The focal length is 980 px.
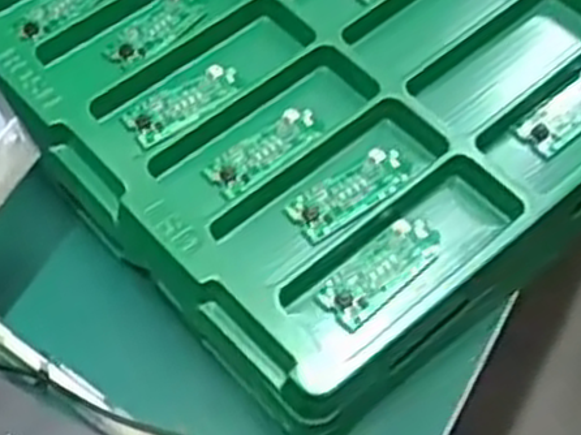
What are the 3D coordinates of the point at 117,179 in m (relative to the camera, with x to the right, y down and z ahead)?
(-0.074, -0.016, 0.416)

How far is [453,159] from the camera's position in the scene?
440mm

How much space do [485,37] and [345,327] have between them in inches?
7.01

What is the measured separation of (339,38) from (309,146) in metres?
0.058

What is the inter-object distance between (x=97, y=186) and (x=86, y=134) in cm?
2.3

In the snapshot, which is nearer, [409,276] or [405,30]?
[409,276]

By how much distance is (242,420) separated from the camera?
0.413 meters

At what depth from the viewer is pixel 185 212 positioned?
412 mm

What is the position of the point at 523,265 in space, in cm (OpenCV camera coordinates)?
(10.0, 2.1, 43.5)

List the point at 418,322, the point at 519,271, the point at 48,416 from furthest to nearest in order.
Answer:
the point at 519,271, the point at 418,322, the point at 48,416

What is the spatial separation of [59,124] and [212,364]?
12.5 centimetres

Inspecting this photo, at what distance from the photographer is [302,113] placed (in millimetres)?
454

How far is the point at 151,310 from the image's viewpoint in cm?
43.1

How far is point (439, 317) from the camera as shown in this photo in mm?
408

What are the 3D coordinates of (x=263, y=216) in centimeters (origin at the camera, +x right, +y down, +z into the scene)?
(-1.2, 0.0, 42.3)

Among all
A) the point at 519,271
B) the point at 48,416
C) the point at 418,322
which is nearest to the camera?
the point at 48,416

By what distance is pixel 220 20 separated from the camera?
0.480 meters

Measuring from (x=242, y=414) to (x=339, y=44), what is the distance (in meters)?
0.176

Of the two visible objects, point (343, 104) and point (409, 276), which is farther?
point (343, 104)

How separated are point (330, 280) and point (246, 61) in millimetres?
128

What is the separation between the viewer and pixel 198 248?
15.74 inches

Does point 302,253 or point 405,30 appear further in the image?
point 405,30

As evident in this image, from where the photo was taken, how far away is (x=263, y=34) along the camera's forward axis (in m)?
0.485
